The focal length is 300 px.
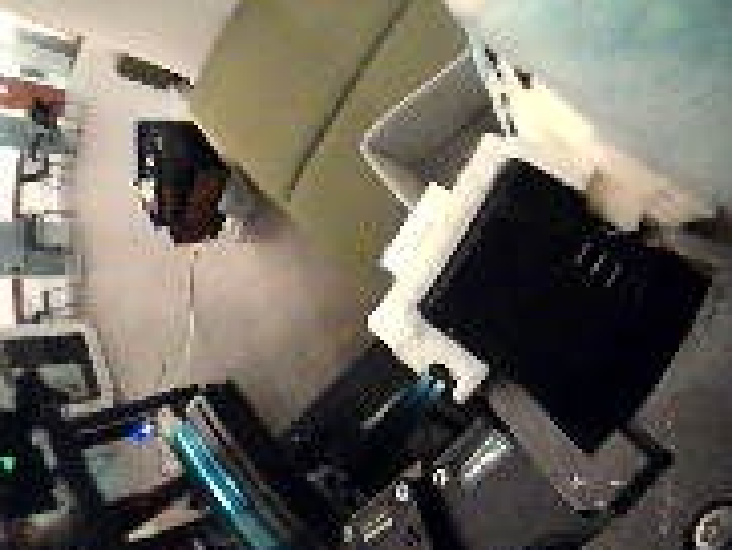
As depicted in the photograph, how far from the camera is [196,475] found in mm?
353

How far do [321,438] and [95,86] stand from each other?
5.59 metres

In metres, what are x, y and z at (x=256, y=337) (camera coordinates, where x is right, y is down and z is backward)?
(-0.487, 0.296, -1.347)

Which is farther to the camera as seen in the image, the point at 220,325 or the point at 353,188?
the point at 220,325

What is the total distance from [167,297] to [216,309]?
552 millimetres

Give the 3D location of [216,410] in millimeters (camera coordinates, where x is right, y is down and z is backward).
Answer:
(-164, 159, -316)

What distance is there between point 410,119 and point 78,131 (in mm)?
5884

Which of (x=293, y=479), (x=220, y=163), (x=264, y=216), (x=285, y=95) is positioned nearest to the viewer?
(x=293, y=479)

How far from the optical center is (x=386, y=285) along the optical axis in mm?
504

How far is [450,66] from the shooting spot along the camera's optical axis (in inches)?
9.68

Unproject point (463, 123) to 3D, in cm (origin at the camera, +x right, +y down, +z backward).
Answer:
(13.6, -20.2, -37.3)

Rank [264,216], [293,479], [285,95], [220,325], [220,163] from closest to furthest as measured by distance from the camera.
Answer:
[293,479] → [285,95] → [220,163] → [264,216] → [220,325]

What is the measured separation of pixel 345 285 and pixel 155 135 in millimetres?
868

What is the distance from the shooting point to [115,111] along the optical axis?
7.922 feet

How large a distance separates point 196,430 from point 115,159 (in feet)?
10.70

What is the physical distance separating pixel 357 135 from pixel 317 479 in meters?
0.51

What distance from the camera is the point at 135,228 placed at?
1.99 metres

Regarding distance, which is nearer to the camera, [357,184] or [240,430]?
[240,430]

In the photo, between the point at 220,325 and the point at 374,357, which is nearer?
the point at 374,357

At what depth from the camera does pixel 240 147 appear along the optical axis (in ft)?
2.11

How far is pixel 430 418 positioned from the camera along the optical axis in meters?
0.60

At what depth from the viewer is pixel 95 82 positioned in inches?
119.95

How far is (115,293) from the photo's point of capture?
2.29 meters
